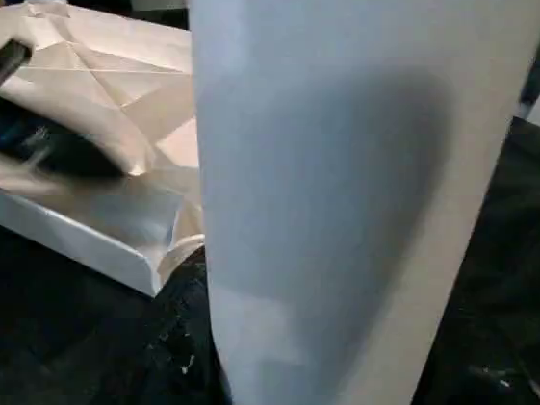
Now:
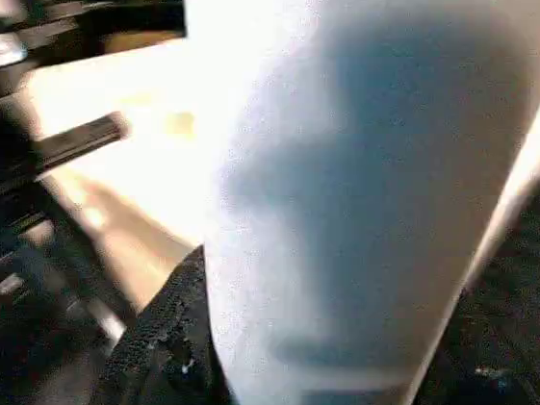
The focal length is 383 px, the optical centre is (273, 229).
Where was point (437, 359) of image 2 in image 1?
on the gripper
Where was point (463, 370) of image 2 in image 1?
on the gripper
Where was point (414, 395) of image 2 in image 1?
on the gripper
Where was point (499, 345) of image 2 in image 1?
on the gripper
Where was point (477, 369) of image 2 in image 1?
on the gripper
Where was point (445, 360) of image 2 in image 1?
on the gripper
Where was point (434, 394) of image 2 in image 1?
on the gripper
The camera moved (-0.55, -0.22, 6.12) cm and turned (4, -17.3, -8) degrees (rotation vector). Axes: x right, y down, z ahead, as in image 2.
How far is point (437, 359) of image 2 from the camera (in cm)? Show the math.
Match in image 1: it moves with the camera, so can't triangulate
Estimated depth ~ 6.4 cm
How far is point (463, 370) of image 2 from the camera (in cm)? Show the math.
Match in image 1: it moves with the camera, so can't triangulate
Estimated depth ~ 6.0 cm
